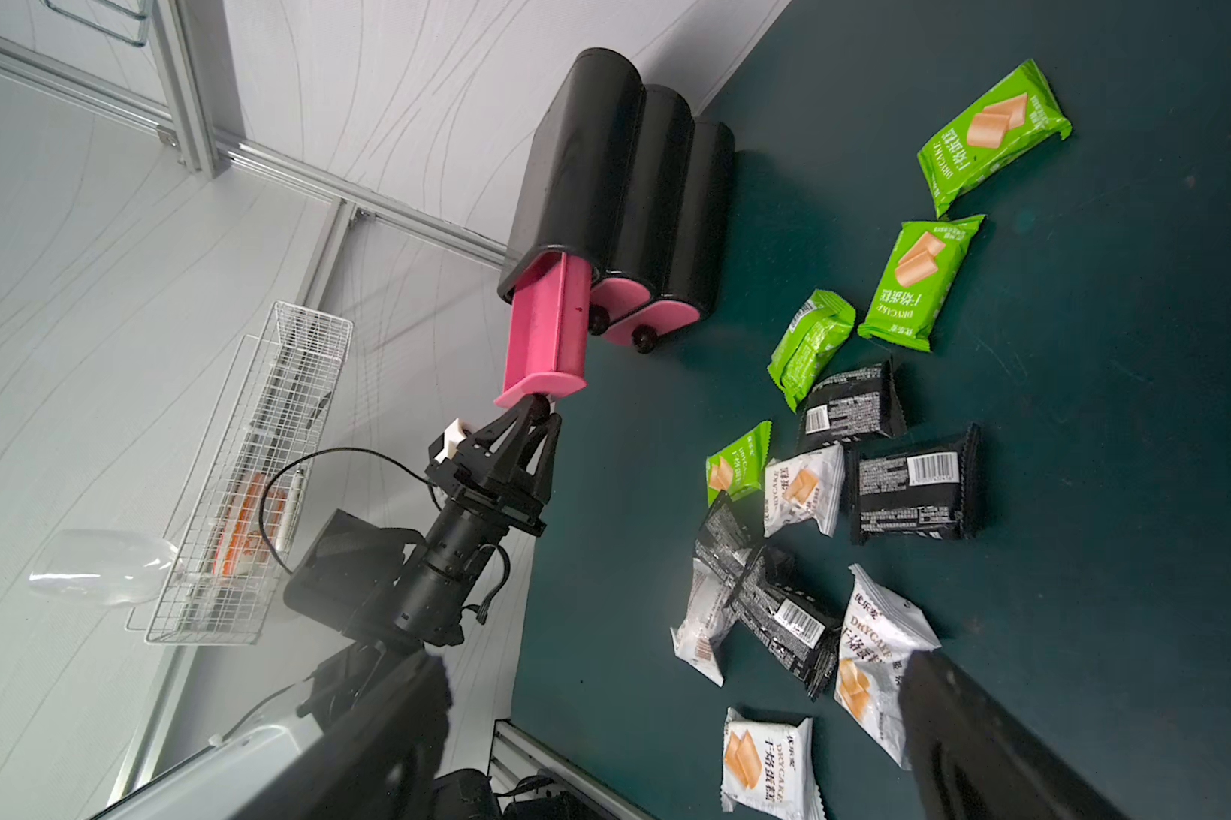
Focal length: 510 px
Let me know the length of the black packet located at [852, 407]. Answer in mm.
63 millimeters.
